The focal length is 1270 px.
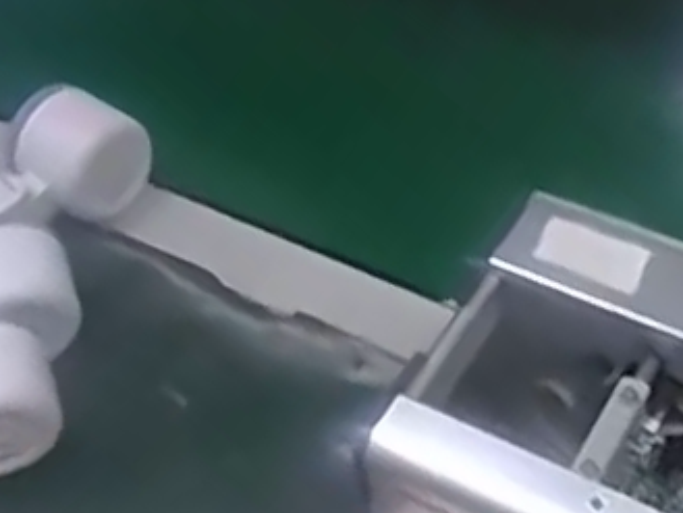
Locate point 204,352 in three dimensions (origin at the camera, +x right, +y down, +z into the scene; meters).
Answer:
(-0.064, 0.044, 0.588)

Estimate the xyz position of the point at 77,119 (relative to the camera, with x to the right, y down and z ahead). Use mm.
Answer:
(-131, -68, 626)

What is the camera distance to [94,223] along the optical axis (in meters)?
0.622

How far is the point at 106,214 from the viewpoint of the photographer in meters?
0.636

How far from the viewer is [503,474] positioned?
0.376m

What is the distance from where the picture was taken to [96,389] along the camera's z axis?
593 millimetres

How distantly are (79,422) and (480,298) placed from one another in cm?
24.2

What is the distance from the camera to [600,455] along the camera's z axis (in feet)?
1.295

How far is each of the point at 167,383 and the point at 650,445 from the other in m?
0.237

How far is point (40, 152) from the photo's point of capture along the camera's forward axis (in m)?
0.626

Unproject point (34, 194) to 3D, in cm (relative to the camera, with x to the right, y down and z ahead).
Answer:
(-15.1, -3.0, 61.8)

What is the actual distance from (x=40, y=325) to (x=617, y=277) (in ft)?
0.895

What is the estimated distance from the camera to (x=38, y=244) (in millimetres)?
567

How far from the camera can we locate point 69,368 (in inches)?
23.47

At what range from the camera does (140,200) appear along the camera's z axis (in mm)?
644
